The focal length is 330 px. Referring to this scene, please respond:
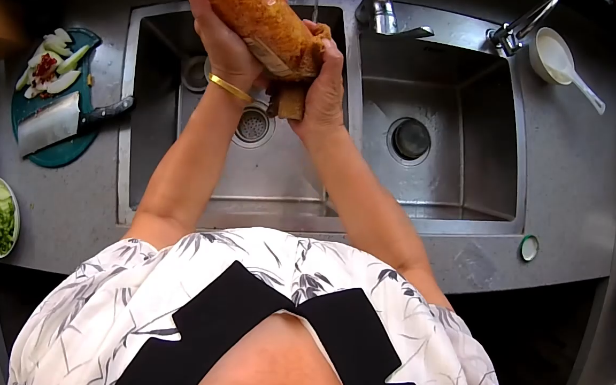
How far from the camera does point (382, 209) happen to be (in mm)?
369

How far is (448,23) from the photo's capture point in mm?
541

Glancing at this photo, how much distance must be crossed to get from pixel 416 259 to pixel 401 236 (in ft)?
0.11

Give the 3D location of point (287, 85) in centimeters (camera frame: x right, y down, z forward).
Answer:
(-2.1, -12.0, 35.8)

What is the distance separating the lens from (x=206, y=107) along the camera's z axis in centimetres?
32.8

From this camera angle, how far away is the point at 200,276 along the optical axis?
23.3 cm

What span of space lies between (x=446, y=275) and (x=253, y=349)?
1.478 ft

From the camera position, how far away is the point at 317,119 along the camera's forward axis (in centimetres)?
36.2

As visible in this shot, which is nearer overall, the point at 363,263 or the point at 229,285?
the point at 229,285

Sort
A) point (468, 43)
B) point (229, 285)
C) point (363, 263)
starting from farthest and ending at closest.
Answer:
1. point (468, 43)
2. point (363, 263)
3. point (229, 285)

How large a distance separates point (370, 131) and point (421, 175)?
16.1 centimetres

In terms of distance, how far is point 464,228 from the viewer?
1.797 feet

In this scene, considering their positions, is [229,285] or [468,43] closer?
[229,285]

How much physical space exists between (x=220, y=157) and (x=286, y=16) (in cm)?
17.0

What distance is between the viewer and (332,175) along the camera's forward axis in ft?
1.25

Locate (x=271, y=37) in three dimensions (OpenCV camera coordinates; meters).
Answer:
(-0.030, -0.151, 0.296)

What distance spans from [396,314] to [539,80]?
61.0cm

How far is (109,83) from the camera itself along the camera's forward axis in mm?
494

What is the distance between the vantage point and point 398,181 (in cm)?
75.9

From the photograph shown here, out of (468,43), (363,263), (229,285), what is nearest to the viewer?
(229,285)

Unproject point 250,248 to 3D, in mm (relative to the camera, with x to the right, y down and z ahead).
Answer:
(-51, 50, 289)

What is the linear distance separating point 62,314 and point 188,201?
0.683ft
